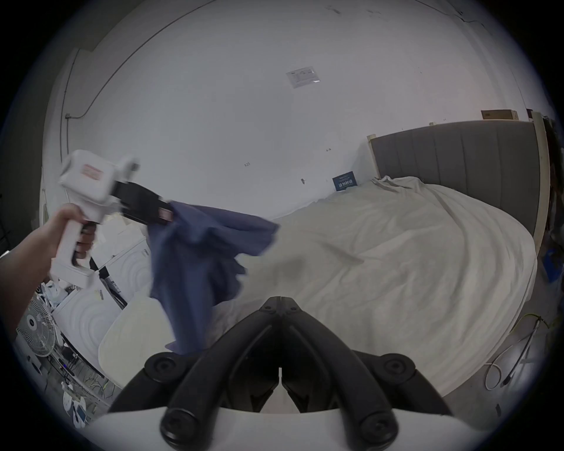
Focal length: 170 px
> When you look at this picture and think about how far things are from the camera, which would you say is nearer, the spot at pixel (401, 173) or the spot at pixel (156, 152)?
Pretty sure it's the spot at pixel (401, 173).
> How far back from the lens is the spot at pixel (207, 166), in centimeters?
Maybe 119.4 centimetres.
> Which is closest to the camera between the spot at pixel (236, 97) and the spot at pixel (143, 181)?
The spot at pixel (236, 97) is nearer the lens.
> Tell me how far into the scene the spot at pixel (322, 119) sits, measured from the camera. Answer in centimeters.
106.4 centimetres.
